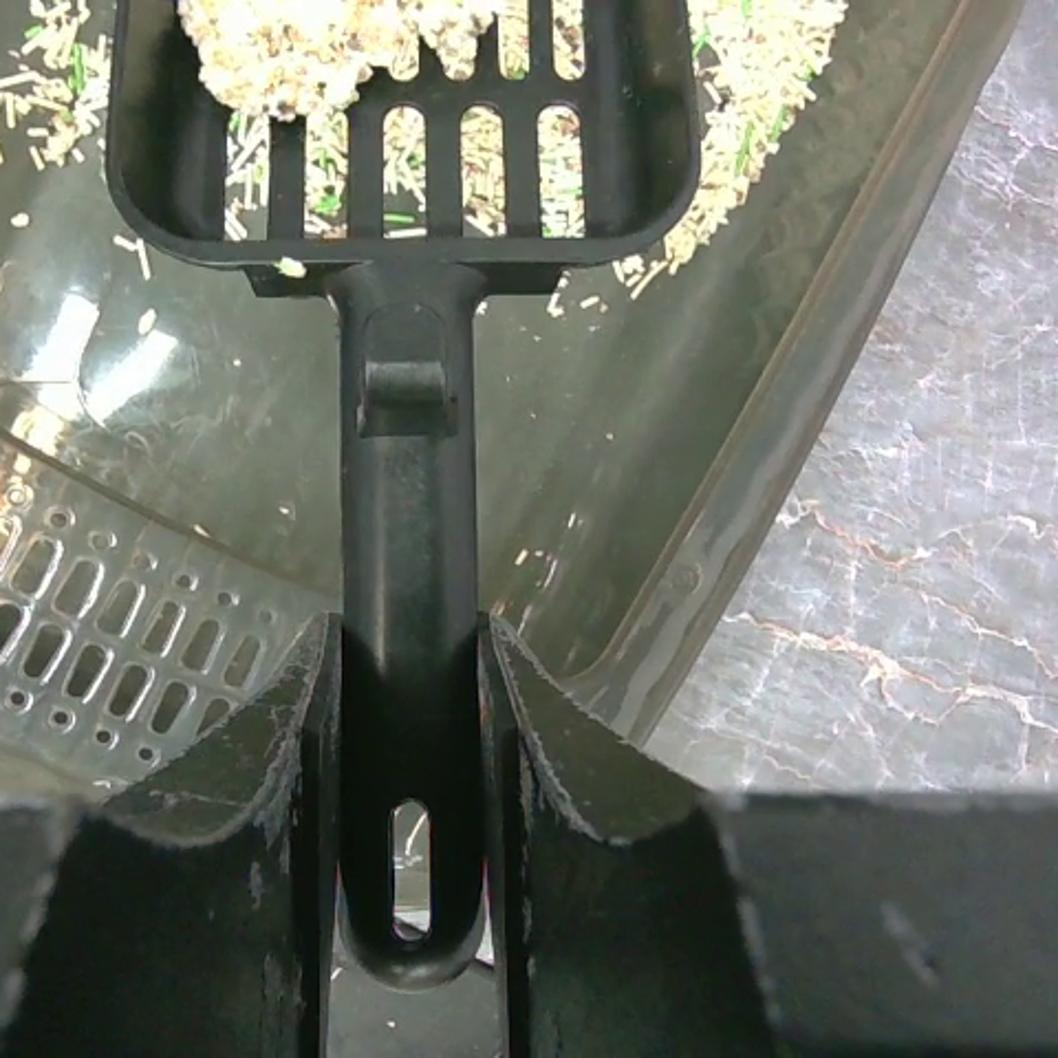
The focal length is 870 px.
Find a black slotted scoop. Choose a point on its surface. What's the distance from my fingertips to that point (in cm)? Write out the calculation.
Where the fingertips would meet: pixel (410, 636), depth ≈ 14.9 cm
Black slotted scoop: pixel (406, 296), depth ≈ 14.0 cm
Forward = object depth - fingertip depth = 14.0 - 14.9 = -0.9 cm
Right of the fingertips ≈ -0.1 cm
Down from the fingertips ≈ -5.6 cm
Distance = √(forward² + right² + down²) = √((-0.9)² + (-0.1)² + (-5.6)²) = 5.7 cm
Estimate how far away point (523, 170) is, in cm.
16.6
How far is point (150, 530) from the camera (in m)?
0.193
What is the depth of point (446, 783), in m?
0.128
